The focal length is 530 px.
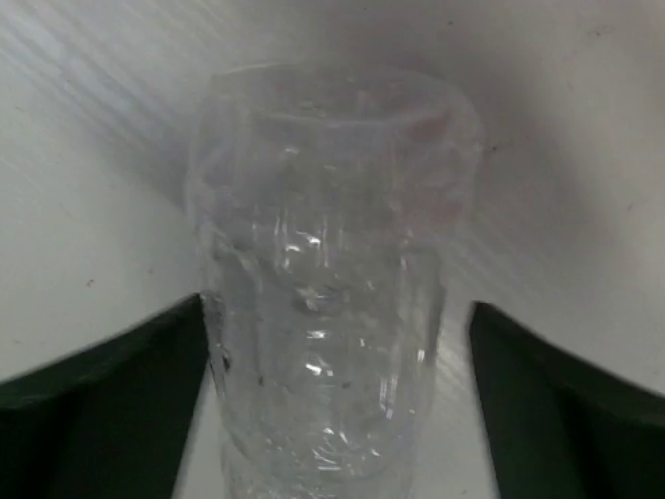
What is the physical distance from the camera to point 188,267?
0.571 ft

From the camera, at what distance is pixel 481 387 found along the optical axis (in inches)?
5.13

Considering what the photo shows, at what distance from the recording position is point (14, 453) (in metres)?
0.067

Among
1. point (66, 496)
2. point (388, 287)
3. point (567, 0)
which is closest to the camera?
point (66, 496)

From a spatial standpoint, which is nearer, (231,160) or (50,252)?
(231,160)

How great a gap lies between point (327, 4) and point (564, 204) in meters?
0.093

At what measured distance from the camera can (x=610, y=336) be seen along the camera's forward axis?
0.624 feet

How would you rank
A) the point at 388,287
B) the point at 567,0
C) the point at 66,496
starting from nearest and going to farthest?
the point at 66,496 → the point at 567,0 → the point at 388,287

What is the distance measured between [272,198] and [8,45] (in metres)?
0.077

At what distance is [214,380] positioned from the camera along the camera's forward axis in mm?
182

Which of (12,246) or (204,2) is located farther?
(12,246)

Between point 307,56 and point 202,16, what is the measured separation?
28 millimetres

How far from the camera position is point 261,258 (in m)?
0.155

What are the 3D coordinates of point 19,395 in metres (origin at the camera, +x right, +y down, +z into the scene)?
(-0.046, 0.021, 0.080)

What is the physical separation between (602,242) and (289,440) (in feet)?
0.411

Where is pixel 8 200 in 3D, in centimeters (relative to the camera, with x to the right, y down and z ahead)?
(-9.6, -1.4, 16.2)

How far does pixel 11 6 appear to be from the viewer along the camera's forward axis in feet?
0.443

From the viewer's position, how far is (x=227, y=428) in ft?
0.636

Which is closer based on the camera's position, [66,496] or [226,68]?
[66,496]

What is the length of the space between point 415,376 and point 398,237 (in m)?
0.059

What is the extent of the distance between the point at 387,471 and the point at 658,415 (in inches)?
6.16

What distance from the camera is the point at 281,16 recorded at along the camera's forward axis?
0.136 meters

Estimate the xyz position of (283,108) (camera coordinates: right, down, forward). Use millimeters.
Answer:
(-13, -37, 141)
